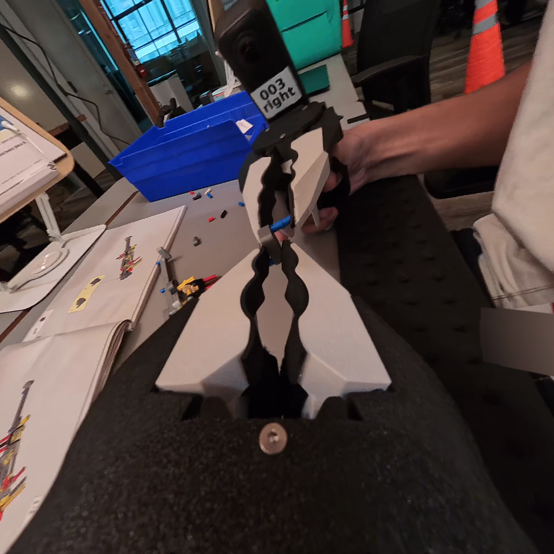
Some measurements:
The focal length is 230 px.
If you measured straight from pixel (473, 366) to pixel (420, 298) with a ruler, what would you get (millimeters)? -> It comes to 53 mm.
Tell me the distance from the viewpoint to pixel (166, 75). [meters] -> I'd say 4.524 m.
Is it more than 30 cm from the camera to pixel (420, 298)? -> Nope.
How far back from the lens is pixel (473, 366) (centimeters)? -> Maybe 13.8 cm.
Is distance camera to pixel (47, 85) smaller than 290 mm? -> Nope.
